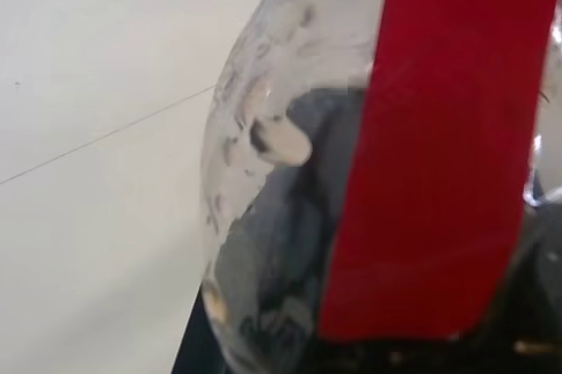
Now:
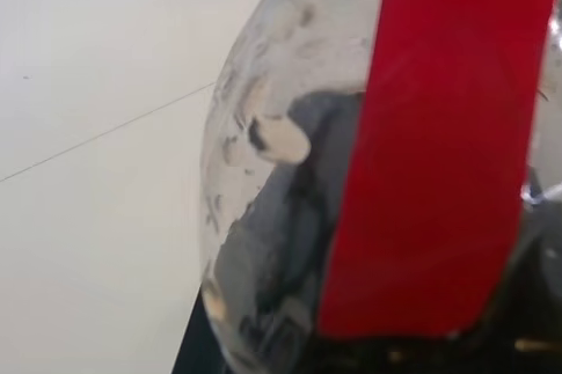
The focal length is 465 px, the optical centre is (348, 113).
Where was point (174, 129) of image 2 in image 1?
[167, 136]
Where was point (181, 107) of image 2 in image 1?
[175, 113]
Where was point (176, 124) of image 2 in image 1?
[170, 131]
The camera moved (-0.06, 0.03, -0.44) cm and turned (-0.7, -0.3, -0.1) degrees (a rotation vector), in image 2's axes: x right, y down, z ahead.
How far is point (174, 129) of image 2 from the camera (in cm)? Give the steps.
Same point in image 1: (167, 136)
Lens distortion: small
With the camera's turn undone = (167, 136) rotated by (0.7, 0.3, 0.1) degrees = (170, 130)
Disparity in x = 170 - 174 = -4 px, too small to triangulate
Depth by eye ~ 29.3 cm
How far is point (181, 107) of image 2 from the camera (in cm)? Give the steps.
Same point in image 1: (175, 113)
Lens distortion: small
With the camera's turn undone = (175, 113) rotated by (0.7, 0.3, 0.1) degrees = (178, 107)
Disparity in x = 178 - 181 = -3 px, too small to triangulate
Depth by eye ~ 31.3 cm
